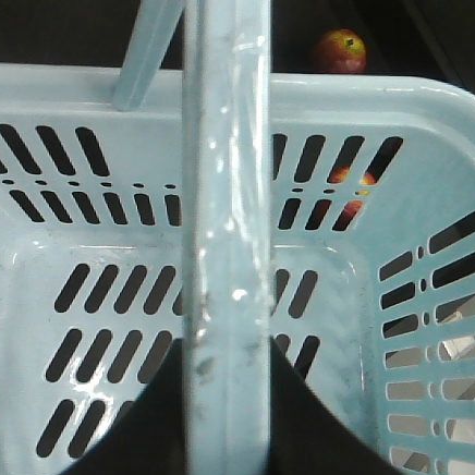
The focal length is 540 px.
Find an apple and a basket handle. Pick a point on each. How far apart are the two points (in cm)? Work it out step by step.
Apple: at (340, 48), depth: about 67.4 cm
Basket handle: at (144, 49), depth: about 17.6 cm
Offset in the image plane: about 24.7 cm
Depth offset = 67.4 - 17.6 = 49.8 cm
Straight-line distance = sqrt(offset in the image plane^2 + depth offset^2) = sqrt(24.7^2 + 49.8^2) = 55.6 cm
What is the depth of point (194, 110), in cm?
9.4
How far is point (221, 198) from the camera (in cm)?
8.8
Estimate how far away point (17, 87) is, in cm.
21.1
